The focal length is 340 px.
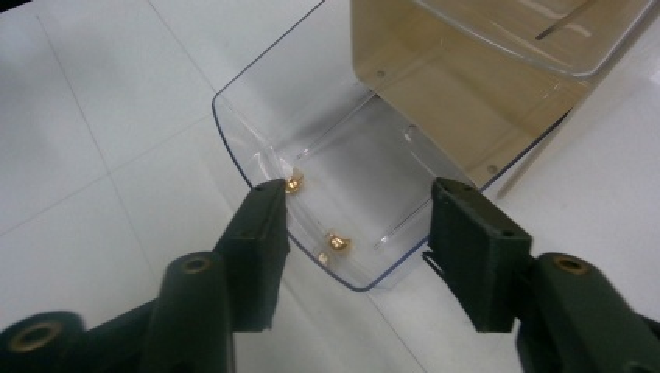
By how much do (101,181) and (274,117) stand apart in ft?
0.407

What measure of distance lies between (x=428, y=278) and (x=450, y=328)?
0.084 ft

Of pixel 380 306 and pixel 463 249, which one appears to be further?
pixel 380 306

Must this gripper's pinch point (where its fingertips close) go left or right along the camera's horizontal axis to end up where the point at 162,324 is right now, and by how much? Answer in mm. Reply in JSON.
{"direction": "left", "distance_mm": 35}

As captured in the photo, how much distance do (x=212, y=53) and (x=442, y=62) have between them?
0.588 feet

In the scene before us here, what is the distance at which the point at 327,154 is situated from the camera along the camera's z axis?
218 mm

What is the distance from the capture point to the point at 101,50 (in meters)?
0.288

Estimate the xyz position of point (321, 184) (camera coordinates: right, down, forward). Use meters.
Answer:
(-0.005, -0.001, 0.208)

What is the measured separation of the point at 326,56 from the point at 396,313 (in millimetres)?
186

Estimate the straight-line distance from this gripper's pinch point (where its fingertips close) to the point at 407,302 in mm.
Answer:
86

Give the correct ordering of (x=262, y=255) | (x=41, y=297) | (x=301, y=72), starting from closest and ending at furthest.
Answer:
1. (x=262, y=255)
2. (x=41, y=297)
3. (x=301, y=72)

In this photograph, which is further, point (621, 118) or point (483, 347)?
point (621, 118)

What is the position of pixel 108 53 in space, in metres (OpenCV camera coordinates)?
(-0.188, -0.113, 0.285)

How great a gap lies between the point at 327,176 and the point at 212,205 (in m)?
0.074

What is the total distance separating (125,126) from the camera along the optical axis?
0.247 m

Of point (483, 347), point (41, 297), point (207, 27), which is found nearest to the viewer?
point (483, 347)

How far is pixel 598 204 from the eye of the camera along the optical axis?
18.6 cm

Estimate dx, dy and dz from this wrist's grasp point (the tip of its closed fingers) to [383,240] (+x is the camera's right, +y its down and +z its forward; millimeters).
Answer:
(21, 24, 76)

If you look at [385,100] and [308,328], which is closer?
[308,328]

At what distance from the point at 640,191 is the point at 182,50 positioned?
0.329m

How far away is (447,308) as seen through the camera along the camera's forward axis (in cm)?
17.0

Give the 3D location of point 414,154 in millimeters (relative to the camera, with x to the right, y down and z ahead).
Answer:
(53, -20, 211)

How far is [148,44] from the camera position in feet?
0.938

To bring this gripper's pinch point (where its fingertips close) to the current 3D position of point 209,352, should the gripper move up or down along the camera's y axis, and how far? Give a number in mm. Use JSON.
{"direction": "down", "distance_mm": 17}

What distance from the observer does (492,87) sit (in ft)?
0.676

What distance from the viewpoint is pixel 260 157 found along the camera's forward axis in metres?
0.222

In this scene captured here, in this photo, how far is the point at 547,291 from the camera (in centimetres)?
6.2
